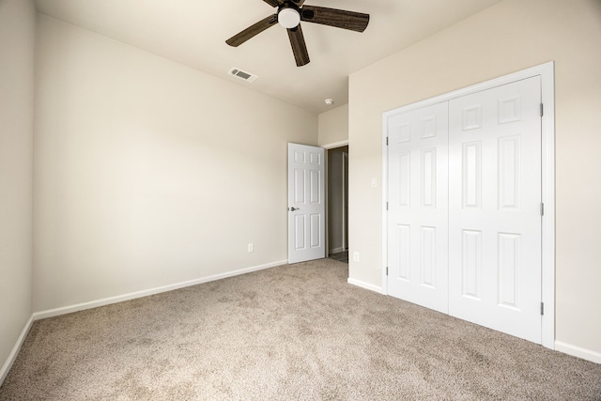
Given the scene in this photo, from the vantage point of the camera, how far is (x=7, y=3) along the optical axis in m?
1.55

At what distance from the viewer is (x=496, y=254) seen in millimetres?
2043

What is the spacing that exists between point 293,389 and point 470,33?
122 inches

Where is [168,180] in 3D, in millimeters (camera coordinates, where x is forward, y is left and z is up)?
(2930, 1582, 236)

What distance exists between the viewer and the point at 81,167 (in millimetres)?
2383

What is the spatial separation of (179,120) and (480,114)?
319cm

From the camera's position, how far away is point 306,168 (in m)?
4.34

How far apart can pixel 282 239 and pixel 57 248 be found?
2665mm

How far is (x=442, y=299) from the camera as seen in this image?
7.75 feet

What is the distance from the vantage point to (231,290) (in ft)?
9.59

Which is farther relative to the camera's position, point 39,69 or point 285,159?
point 285,159

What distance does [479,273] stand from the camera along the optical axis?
7.00 ft

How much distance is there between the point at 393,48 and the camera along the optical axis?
8.70ft

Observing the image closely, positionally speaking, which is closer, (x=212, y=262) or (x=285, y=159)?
(x=212, y=262)

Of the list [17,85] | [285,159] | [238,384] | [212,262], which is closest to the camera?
[238,384]

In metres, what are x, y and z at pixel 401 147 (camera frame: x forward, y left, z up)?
(2.68, -1.11, 0.58)

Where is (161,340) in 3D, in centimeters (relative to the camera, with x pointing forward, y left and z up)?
(189, 108, -108)

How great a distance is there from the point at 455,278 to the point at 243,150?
304 centimetres

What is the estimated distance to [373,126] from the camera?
2943 mm

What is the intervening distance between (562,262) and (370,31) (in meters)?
2.49

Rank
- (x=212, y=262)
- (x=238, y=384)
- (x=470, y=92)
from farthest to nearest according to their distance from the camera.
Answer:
(x=212, y=262) > (x=470, y=92) > (x=238, y=384)

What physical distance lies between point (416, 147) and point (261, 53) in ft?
6.56
